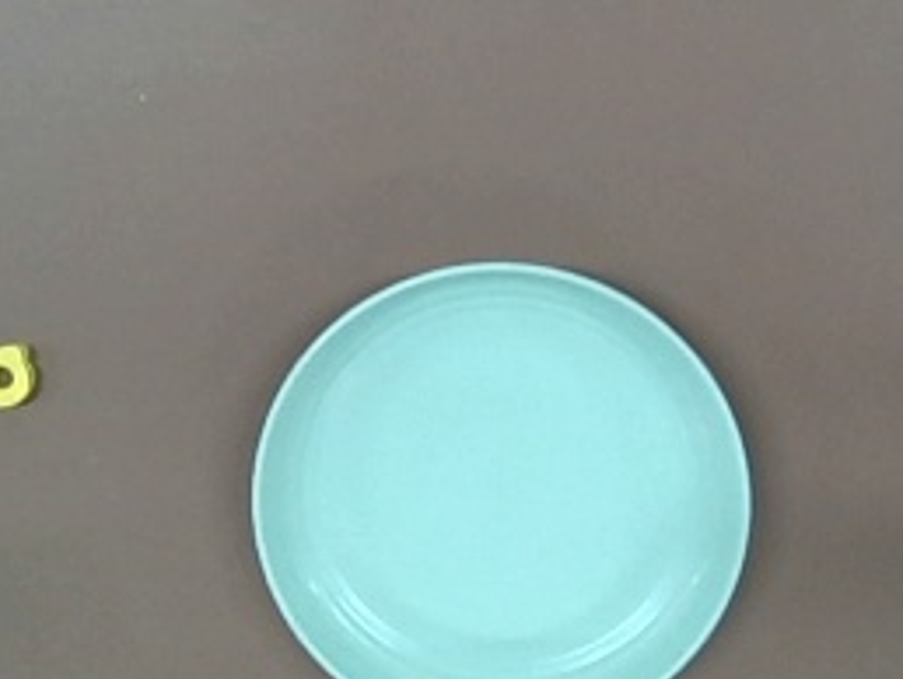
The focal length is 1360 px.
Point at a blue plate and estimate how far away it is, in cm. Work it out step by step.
Location: (498, 470)
Opposite edges: (253, 502), (747, 502)
Apparent size = 747 - 253 = 494 px
Physical size: about 19.7 cm
Depth = focal length * physical size / apparent size = 1360 * 19.7 / 494 = 54.2 cm
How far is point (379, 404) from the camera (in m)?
0.553
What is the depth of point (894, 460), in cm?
55.6
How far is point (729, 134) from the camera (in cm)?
53.9
